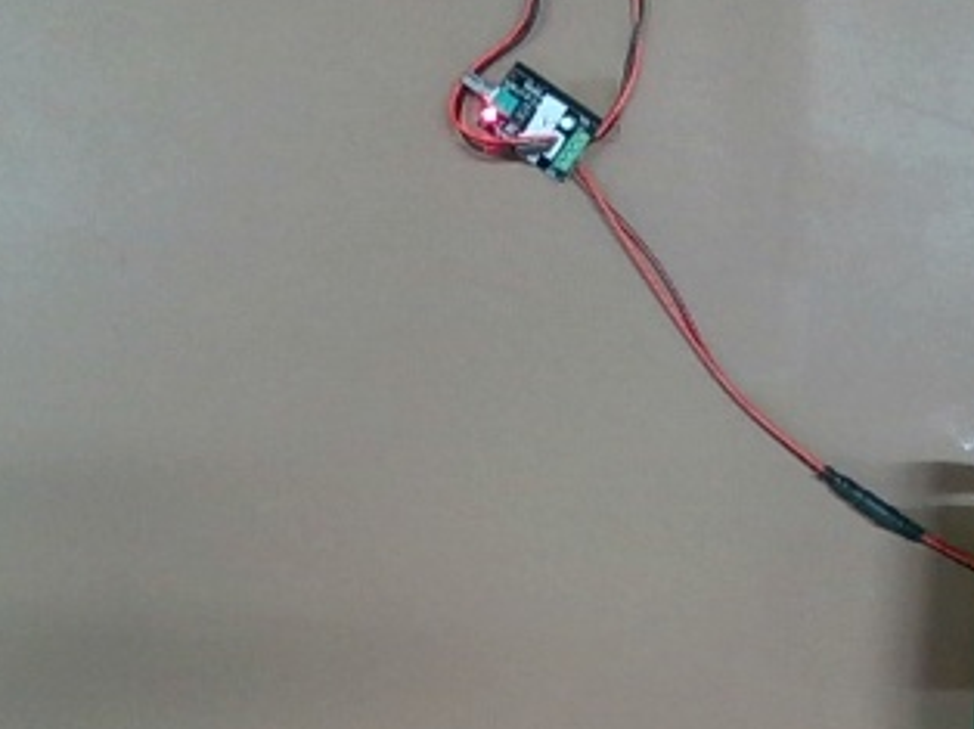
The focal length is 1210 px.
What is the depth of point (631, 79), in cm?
56.7
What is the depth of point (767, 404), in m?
0.593
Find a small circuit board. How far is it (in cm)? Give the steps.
Pixel: (528, 110)
Edges: (496, 93), (582, 150)
Apparent size = √((582 − 496)² + (150 − 93)²) = 103 px
Real size ≈ 4.7 cm
Distance = focal length × real size / apparent size = 1210 × 4.7 / 103 = 55.2 cm
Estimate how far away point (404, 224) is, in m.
0.577
